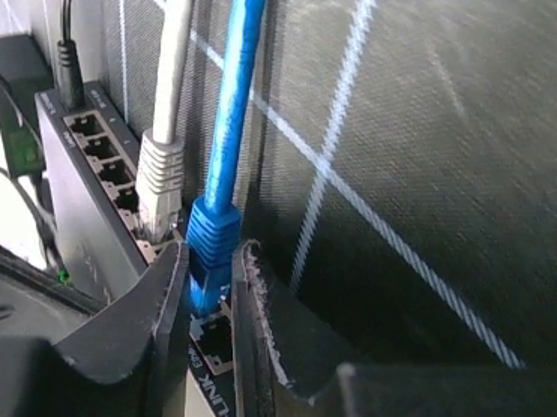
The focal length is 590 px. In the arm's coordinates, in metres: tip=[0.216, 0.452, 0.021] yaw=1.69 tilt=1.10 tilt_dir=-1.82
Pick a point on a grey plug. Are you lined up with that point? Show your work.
Grey plug: at (161, 179)
Spot straight below the gripper: (211, 260)
Offset right in the image ≈ -0.026 m
Offset up in the image ≈ 0.012 m
Image right, in the arm's axes = (cos(yaw), sin(yaw)) = (cos(1.69), sin(1.69)) = (-0.119, 0.993)
Image up, in the arm's axes = (-sin(yaw), cos(yaw)) = (-0.993, -0.119)
Move = offset right × image right + offset up × image up = -0.026 × (-0.119, 0.993) + 0.012 × (-0.993, -0.119) = (-0.009, -0.027) m
New position = tip + move = (0.216, 0.452) + (-0.009, -0.027) = (0.207, 0.425) m
Length of the move = √((-0.009)² + (-0.027)²) = 0.028 m
Lined up (within 0.02 m)? 0.028 ≥ 0.02, so no
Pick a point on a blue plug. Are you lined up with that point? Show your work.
Blue plug: at (212, 236)
Spot straight below the gripper: (211, 260)
Offset right in the image ≈ 0.002 m
Offset up in the image ≈ 0.010 m
Image right, in the arm's axes = (cos(yaw), sin(yaw)) = (cos(1.69), sin(1.69)) = (-0.119, 0.993)
Image up, in the arm's axes = (-sin(yaw), cos(yaw)) = (-0.993, -0.119)
Move = offset right × image right + offset up × image up = 0.002 × (-0.119, 0.993) + 0.010 × (-0.993, -0.119) = (-0.010, 0.001) m
New position = tip + move = (0.216, 0.452) + (-0.010, 0.001) = (0.206, 0.453) m
Length of the move = √((-0.010)² + 0.001²) = 0.010 m
Lined up (within 0.02 m)? 0.010 < 0.02, so yes
